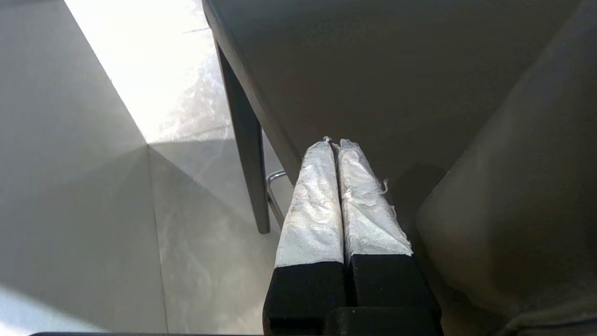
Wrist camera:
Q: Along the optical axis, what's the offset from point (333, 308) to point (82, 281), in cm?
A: Approx. 35.0 cm.
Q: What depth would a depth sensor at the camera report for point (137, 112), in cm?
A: Approx. 109.9 cm.
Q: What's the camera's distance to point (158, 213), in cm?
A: Approx. 86.2 cm.
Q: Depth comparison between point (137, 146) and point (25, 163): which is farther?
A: Point (137, 146).
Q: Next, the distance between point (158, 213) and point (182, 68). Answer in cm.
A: Approx. 63.4 cm.
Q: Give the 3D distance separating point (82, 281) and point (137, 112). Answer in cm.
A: Approx. 79.6 cm.
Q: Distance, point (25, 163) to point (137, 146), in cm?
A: Approx. 53.7 cm.
